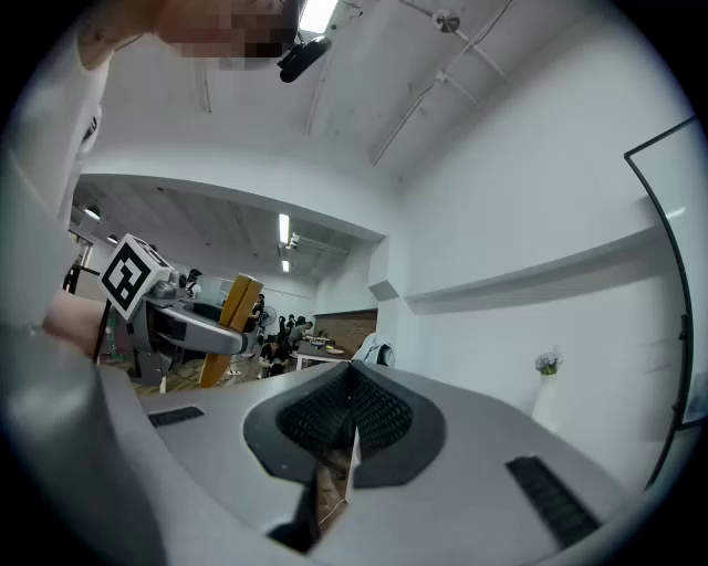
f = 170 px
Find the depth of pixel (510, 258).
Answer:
0.710 m
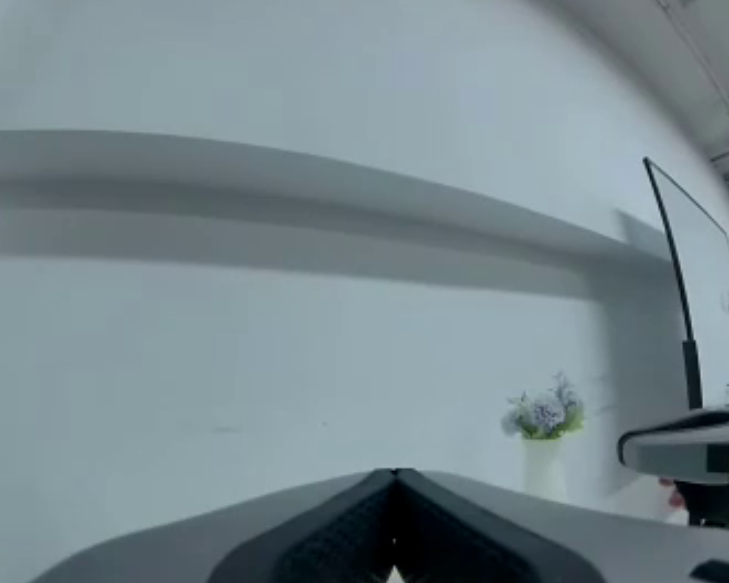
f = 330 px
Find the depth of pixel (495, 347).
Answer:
0.798 m
